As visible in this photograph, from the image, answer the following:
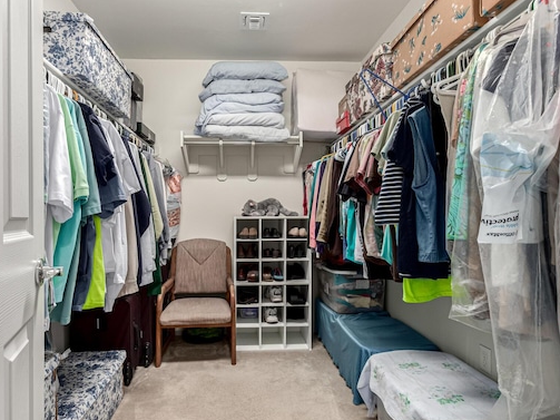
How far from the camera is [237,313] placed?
2766 millimetres

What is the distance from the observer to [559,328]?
2.41ft

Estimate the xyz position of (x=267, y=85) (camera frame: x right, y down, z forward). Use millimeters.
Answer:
(-114, -1026, 2686)

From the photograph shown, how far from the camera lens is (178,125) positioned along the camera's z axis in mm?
2953

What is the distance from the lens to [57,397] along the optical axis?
1.38m

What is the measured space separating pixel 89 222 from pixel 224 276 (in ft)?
5.55

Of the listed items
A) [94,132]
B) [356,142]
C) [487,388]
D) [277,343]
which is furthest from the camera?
[277,343]

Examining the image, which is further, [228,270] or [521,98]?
[228,270]

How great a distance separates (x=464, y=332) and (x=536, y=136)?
4.45 feet

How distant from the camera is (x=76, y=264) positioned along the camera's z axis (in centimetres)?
113

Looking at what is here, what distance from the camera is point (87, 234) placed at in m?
1.19

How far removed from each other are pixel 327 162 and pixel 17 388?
202 centimetres

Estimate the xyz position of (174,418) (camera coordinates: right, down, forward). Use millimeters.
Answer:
(-576, 1126, 1668)

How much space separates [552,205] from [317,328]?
2.44 metres

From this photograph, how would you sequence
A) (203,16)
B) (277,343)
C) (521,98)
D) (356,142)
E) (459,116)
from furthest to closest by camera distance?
(277,343) → (203,16) → (356,142) → (459,116) → (521,98)

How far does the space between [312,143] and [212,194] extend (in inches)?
43.1

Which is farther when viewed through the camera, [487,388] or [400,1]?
[400,1]

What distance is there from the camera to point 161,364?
7.37 feet

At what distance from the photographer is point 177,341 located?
106 inches

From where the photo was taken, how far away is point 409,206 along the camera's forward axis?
4.05 ft

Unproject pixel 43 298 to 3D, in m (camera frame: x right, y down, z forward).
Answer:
(-0.58, 0.22, 0.74)

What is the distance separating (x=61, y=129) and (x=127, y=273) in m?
0.71
